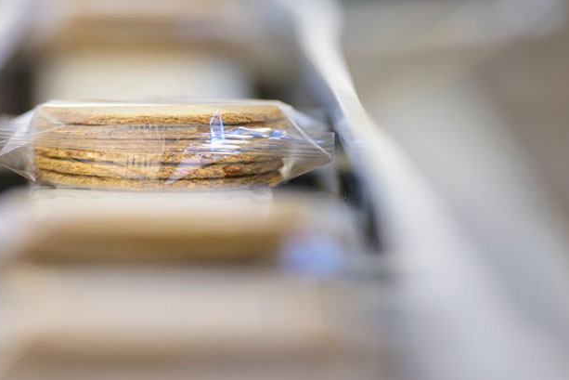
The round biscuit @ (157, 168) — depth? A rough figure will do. Approximately 23cm
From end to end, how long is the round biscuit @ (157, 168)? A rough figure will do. Approximately 7cm
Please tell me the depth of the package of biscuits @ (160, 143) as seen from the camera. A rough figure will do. Approximately 23cm
